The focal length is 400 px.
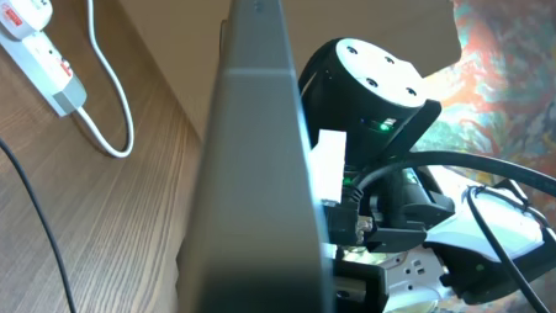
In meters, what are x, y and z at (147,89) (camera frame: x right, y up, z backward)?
(-0.256, 0.131, -0.761)

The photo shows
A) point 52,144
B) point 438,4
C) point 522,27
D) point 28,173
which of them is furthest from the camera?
point 522,27

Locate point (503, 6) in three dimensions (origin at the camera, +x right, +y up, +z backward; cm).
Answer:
(129.8, 86.6, -234.7)

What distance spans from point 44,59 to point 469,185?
46.3 cm

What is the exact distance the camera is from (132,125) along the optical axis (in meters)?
0.634

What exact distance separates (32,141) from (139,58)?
0.423 m

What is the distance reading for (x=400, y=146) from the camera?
0.238 meters

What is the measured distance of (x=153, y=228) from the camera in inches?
23.30

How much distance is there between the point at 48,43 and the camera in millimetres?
459

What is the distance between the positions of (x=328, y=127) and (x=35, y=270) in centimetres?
30.7

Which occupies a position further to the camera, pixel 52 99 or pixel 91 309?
pixel 52 99

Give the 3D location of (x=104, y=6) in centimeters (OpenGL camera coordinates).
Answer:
(-32.5, 27.9, -71.1)

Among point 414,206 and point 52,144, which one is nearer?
point 414,206

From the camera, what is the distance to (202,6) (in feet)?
2.691

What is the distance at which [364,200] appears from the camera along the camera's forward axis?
0.265m

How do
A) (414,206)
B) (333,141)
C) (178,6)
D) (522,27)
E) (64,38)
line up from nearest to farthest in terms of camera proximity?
(333,141) → (414,206) → (64,38) → (178,6) → (522,27)

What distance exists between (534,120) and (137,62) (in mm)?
2825

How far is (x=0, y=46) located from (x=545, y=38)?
9.412 ft

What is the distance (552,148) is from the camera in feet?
9.527

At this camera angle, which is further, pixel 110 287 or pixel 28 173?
pixel 110 287

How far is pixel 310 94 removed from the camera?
219 millimetres

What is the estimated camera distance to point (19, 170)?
37.0 centimetres

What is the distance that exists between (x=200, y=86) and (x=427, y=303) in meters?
0.658
